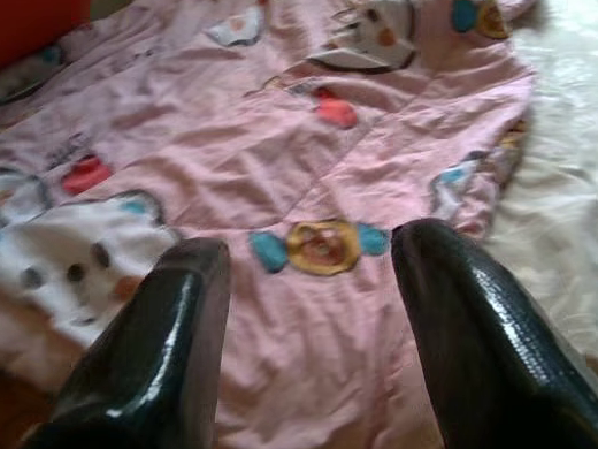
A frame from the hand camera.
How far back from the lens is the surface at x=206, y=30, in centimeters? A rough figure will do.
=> 75 centimeters.
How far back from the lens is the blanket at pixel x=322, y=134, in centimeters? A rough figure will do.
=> 53 centimeters.
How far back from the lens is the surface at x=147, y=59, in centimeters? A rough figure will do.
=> 70 centimeters.
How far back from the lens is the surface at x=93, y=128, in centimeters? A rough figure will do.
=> 58 centimeters.
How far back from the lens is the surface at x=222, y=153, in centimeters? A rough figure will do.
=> 48 centimeters.
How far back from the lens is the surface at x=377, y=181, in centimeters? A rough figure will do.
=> 50 centimeters.
